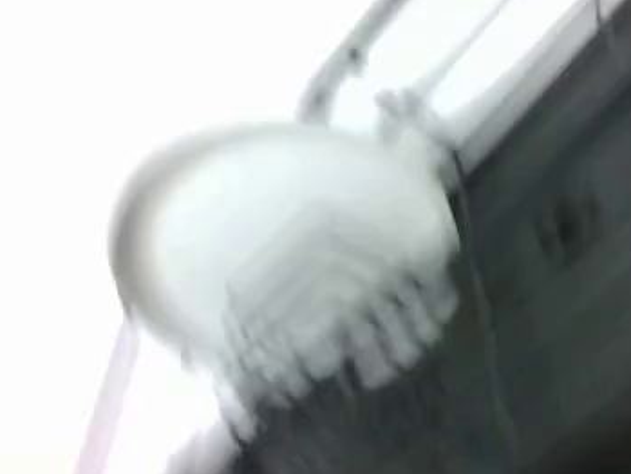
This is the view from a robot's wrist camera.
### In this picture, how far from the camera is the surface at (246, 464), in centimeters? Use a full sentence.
Along the camera's viewing axis, the surface at (246, 464) is 65.1cm out.

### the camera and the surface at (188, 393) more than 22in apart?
Yes

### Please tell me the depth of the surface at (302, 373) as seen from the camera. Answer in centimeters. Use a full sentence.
From the viewpoint of this photo, the surface at (302, 373) is 64.9cm away.

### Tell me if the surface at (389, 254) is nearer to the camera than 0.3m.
No

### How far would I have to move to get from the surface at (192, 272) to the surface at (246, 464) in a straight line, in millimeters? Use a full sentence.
The segment joining the surface at (192, 272) and the surface at (246, 464) has a length of 120mm.

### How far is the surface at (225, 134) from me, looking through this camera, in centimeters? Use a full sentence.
Measured from the camera, the surface at (225, 134) is 60.0cm away.

